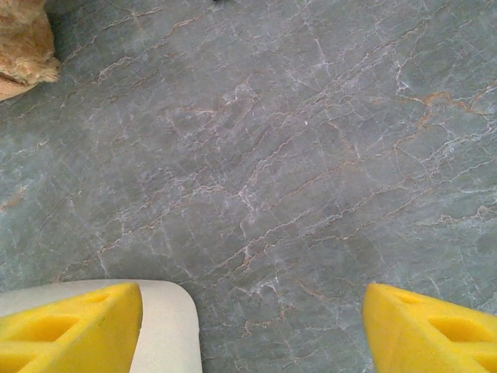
> What's the distance between the gripper's fingertips and the brown stuffed toy? Report lengths in cm. A rough figure will do. Leave out the unit.
30
